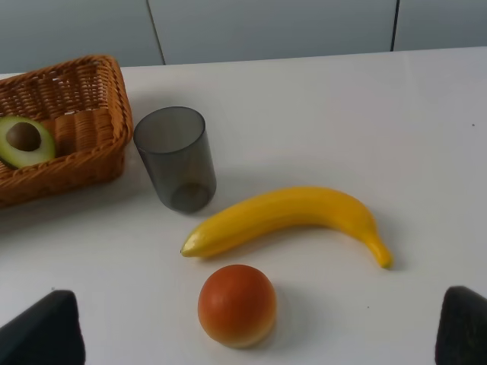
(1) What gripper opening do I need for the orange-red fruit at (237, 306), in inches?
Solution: 2.5in
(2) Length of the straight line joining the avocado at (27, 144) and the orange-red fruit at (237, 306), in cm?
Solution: 32.5cm
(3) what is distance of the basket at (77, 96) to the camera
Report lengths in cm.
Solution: 61.3cm
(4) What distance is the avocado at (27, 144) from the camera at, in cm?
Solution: 53.0cm
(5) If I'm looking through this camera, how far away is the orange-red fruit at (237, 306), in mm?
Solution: 360mm
